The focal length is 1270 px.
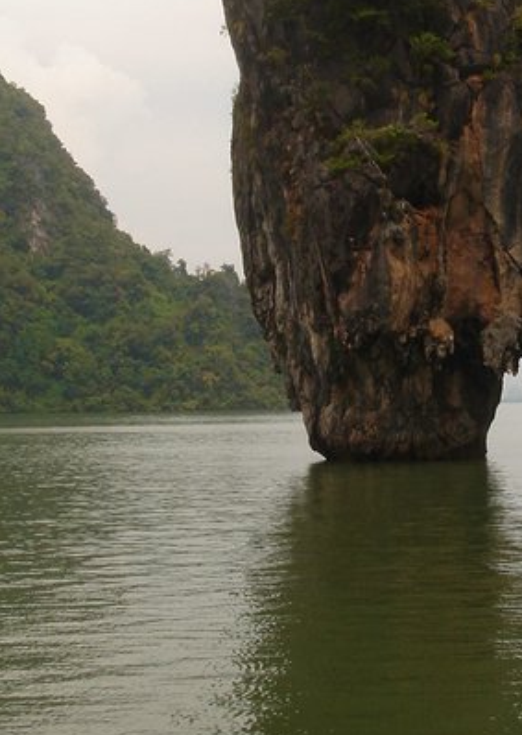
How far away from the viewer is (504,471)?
3863cm

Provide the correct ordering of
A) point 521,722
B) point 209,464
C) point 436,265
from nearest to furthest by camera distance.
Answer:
point 521,722 < point 436,265 < point 209,464

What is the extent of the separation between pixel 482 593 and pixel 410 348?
22.0 m

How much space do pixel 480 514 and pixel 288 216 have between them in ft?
54.4

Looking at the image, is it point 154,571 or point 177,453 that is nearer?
point 154,571

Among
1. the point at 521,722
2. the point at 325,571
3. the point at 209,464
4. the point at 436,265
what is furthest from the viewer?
the point at 209,464

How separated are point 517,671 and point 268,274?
32271 mm

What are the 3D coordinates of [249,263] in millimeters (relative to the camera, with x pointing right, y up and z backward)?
(-383, 3676, -44708)

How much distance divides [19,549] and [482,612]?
32.9ft

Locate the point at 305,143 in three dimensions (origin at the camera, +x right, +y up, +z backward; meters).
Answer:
(1.38, 6.98, -39.30)

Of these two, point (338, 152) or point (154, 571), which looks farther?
point (338, 152)

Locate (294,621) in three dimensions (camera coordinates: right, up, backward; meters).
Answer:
(0.40, -3.02, -15.23)

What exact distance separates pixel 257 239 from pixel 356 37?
26.6 feet

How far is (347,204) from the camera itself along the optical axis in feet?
123

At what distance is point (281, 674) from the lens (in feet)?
41.2

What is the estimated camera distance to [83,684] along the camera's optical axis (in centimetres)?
1252

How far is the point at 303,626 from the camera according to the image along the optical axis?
48.9ft

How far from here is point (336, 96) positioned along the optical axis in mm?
39005

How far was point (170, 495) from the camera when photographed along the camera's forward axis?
32.5 metres

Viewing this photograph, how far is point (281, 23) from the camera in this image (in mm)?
39166

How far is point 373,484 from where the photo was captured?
32.9 meters

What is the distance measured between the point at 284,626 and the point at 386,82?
1055 inches

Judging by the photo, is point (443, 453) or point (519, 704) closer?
point (519, 704)
